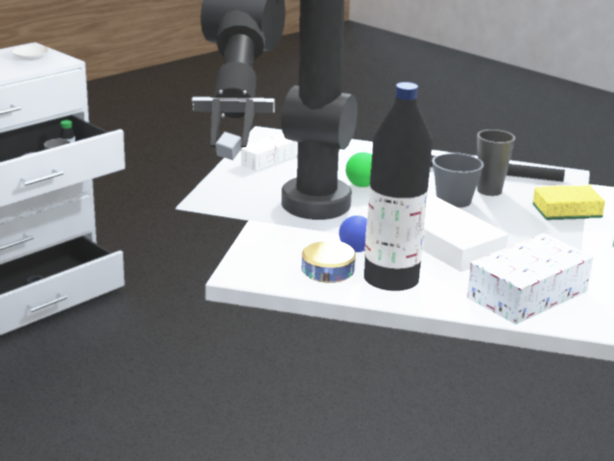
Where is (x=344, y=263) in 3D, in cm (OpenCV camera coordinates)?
(5.8, 5.1, 155.0)

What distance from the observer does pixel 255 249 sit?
1.654m

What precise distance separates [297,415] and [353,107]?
1.134 m

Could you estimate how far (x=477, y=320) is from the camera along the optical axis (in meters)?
1.476

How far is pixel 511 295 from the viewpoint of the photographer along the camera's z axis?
1457 mm

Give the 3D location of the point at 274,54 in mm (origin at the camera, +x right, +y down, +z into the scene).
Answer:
(-176, -965, 5567)

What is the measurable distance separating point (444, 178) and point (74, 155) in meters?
1.373

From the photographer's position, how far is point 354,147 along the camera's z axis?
207.5 centimetres

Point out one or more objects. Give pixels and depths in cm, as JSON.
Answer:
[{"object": "sponge", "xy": [568, 202], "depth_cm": 178.2}, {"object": "cube", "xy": [228, 146], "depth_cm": 138.7}]

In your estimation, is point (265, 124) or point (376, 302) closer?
point (376, 302)

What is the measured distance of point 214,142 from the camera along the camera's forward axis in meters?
1.406

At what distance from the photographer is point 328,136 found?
66.81 inches

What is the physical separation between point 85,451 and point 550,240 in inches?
54.28

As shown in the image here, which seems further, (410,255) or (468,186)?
(468,186)

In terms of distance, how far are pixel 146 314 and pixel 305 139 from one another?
1.472 metres

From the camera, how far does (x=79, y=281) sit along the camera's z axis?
9.979 ft

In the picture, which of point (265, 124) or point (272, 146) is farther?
point (265, 124)

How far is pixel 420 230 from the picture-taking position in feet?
4.977
